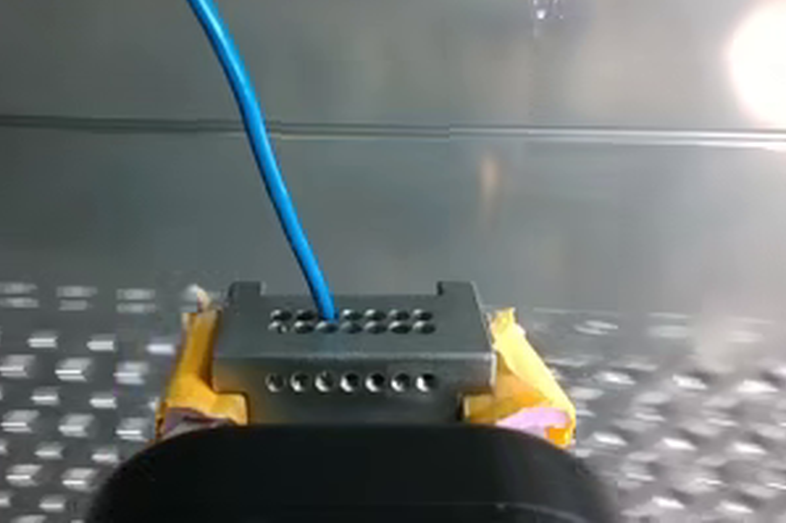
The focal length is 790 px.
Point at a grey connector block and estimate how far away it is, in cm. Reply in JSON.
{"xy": [385, 363], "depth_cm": 11.5}
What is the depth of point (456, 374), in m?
0.115
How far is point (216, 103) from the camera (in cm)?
23.1
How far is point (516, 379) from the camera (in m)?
0.118
